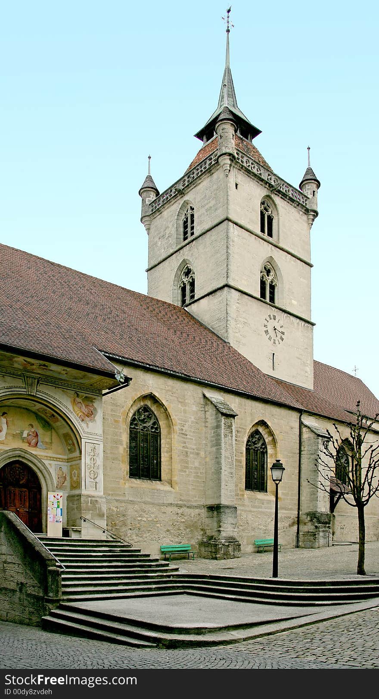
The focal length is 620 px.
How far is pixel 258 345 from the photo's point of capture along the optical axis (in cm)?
2894

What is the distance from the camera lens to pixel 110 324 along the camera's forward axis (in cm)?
2209

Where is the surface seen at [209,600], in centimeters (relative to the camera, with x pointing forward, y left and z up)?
(1251, -40, -504)

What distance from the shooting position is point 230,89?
37375mm

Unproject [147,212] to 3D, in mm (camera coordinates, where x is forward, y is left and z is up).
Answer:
(34625, 2308, 7606)

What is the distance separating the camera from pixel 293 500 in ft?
83.5

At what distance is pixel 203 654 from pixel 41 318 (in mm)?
12533

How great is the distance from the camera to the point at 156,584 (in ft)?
45.9

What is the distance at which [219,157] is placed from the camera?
2984 cm

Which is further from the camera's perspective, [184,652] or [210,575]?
[210,575]

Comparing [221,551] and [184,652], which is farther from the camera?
[221,551]

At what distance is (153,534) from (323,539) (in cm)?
857

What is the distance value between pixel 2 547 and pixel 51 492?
4.56 meters

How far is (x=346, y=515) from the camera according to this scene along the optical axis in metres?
29.8

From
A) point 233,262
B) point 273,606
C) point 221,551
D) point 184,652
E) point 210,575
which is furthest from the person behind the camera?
point 233,262

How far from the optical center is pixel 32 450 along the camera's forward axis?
1691 cm

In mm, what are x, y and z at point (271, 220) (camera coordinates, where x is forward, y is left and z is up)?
(32375, -4283, 6664)

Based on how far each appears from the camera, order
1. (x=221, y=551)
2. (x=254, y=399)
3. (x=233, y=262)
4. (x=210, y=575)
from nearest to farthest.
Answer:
1. (x=210, y=575)
2. (x=221, y=551)
3. (x=254, y=399)
4. (x=233, y=262)

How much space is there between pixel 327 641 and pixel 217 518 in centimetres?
1281

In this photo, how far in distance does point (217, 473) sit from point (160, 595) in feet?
27.0

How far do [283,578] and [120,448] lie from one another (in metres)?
7.28

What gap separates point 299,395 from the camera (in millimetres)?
29141

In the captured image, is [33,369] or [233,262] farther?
[233,262]
